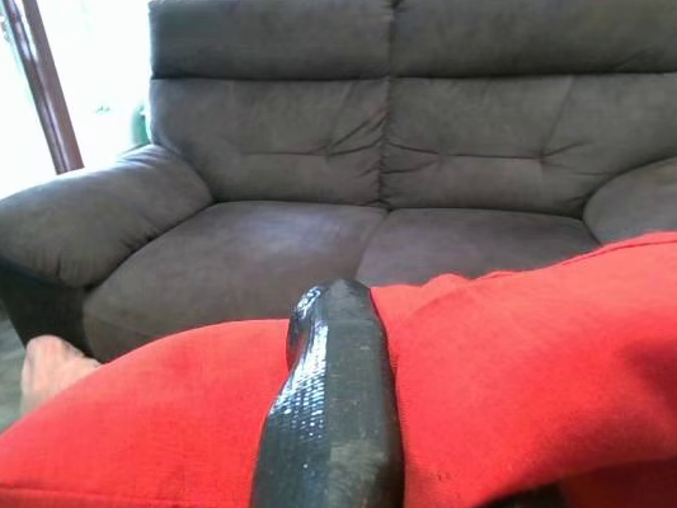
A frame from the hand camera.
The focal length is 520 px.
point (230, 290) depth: 90.6 centimeters
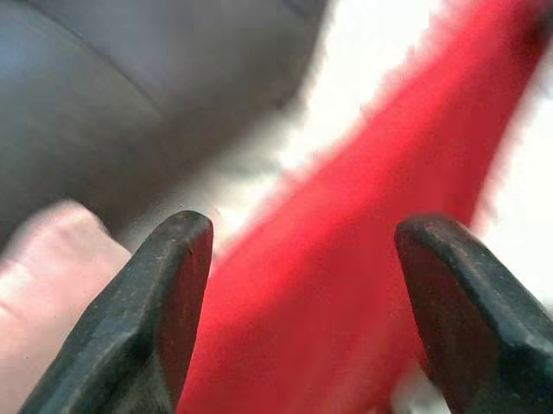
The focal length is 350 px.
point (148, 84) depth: 68.6 centimeters
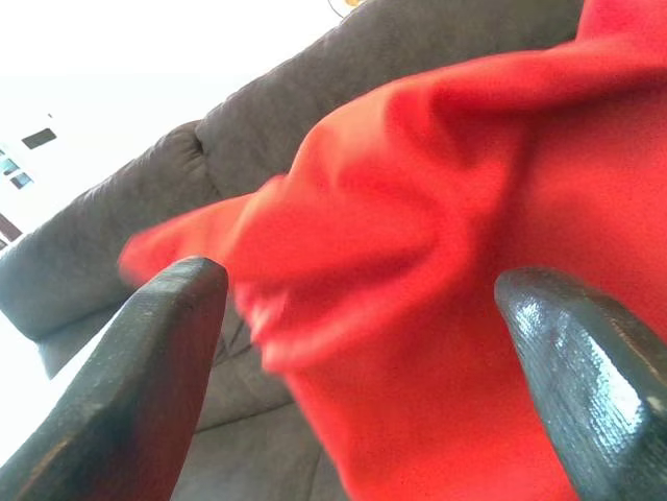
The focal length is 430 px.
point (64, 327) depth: 89.4 centimeters
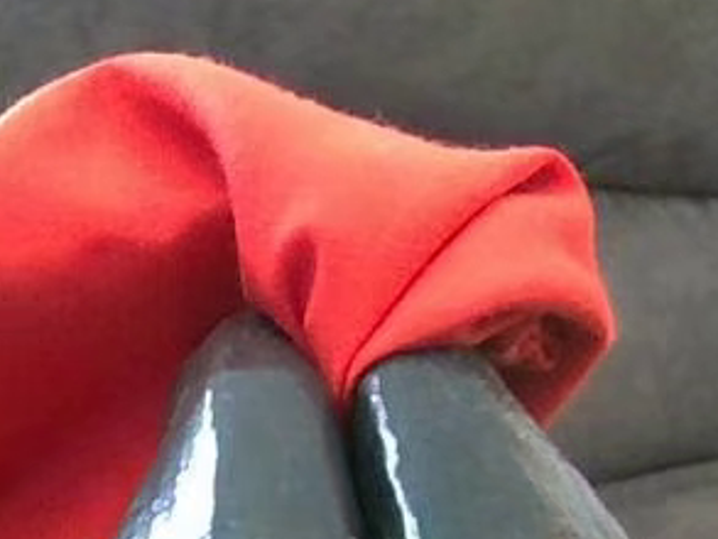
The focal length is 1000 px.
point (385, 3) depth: 71.4 centimeters
